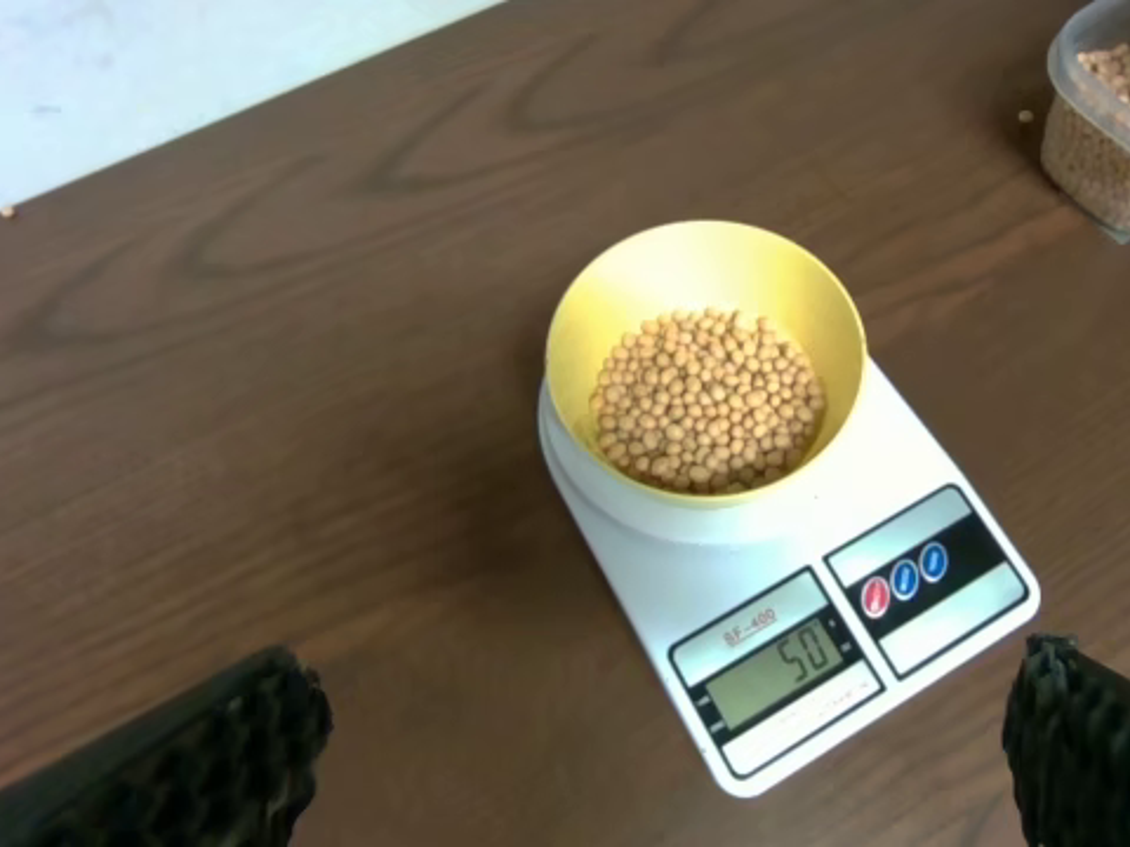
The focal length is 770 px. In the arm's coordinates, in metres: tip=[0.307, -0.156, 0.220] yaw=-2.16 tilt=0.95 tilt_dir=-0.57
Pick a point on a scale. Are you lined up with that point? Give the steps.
Scale: pixel (723, 589)
Where the gripper would land if lowered vertically: (678, 791)
Error right in the picture ≈ 0.018 m
Error up in the picture ≈ 0.074 m
Picture right, in the arm's axes = (cos(yaw), sin(yaw)) = (cos(-2.16), sin(-2.16)) = (-0.556, -0.831)
Picture up, in the arm's axes = (-sin(yaw), cos(yaw)) = (0.831, -0.556)
Move = error right * picture right + error up * picture up = 0.018 * (-0.556, -0.831) + 0.074 * (0.831, -0.556) = (0.051, -0.056) m
Target = tip + move = (0.307, -0.156) + (0.051, -0.056) = (0.358, -0.212) m
Length of the move = sqrt(0.051^2 + (-0.056)^2) = 0.076 m
Lined up (within 0.02 m)? 0.076 >= 0.02, so no
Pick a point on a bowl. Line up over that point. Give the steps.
Bowl: pixel (818, 307)
Where the gripper would land if lowered vertically: (678, 791)
Error right in the picture ≈ 0.056 m
Error up in the picture ≈ 0.173 m
Picture right, in the arm's axes = (cos(yaw), sin(yaw)) = (cos(-2.16), sin(-2.16)) = (-0.556, -0.831)
Picture up, in the arm's axes = (-sin(yaw), cos(yaw)) = (0.831, -0.556)
Move = error right * picture right + error up * picture up = 0.056 * (-0.556, -0.831) + 0.173 * (0.831, -0.556) = (0.113, -0.143) m
Target = tip + move = (0.307, -0.156) + (0.113, -0.143) = (0.420, -0.299) m
Length of the move = sqrt(0.113^2 + (-0.143)^2) = 0.182 m
Lined up already (within 0.02 m)? 0.182 >= 0.02, so no
